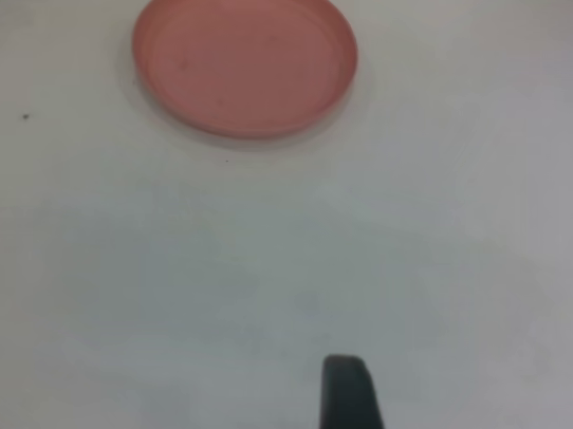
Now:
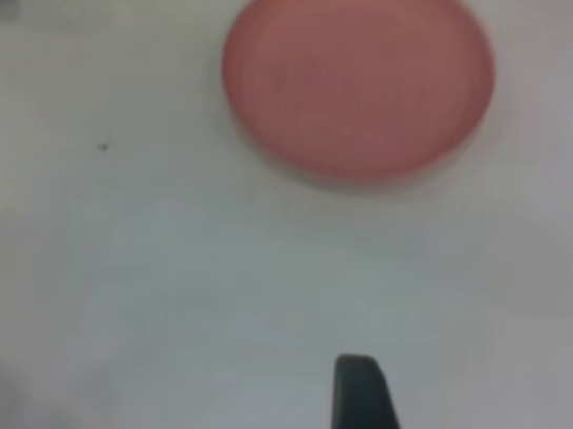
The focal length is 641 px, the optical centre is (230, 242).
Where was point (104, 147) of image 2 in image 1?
[24, 116]
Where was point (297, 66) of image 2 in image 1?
[197, 49]
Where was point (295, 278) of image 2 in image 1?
[207, 210]
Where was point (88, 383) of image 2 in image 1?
[21, 305]
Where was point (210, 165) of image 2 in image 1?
[126, 126]
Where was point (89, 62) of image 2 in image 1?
[9, 47]
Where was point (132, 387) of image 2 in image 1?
[64, 305]
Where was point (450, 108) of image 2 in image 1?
[325, 79]
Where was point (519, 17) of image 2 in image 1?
[373, 16]
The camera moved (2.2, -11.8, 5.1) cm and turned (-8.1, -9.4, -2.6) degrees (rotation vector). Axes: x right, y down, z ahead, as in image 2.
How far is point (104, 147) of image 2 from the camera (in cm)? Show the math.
Match in image 1: (24, 116)
Lens distortion: small
Corrected for the turn = (24, 116) rotated by (8.1, 9.4, 2.6) degrees = (138, 18)
Shift in y = 18 − 147 = -129 px
Pixels from centre = 18 − 242 = -224 px
Depth = (focal length × move down − pixels from centre × move ahead) ÷ shift = (641 × (-11.8) − (-224) × 5.1) ÷ (-129) = (-7563.8 − (-1142.4)) ÷ (-129) = -6421.4 ÷ (-129) = 49.8 cm
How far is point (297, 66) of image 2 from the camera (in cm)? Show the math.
Match in image 1: (197, 49)
Lens distortion: small
Corrected for the turn = (197, 49) rotated by (8.1, 9.4, 2.6) degrees = (315, -56)
Shift in y = -56 − 66 = -122 px
Pixels from centre = -56 − 242 = -298 px
Depth = (focal length × move down − pixels from centre × move ahead) ÷ shift = (641 × (-11.8) − (-298) × 5.1) ÷ (-122) = (-7563.8 − (-1519.8)) ÷ (-122) = -6044 ÷ (-122) = 49.5 cm
